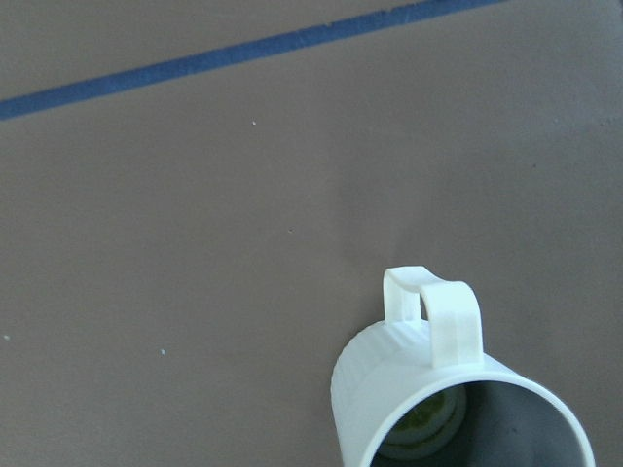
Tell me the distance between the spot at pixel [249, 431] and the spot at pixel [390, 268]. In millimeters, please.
116
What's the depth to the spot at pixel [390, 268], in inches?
9.6
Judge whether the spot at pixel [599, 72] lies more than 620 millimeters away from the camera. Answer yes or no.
No
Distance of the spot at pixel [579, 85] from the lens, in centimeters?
24.7
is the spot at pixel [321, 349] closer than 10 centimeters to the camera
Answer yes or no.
No
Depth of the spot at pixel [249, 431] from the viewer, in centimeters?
24.2
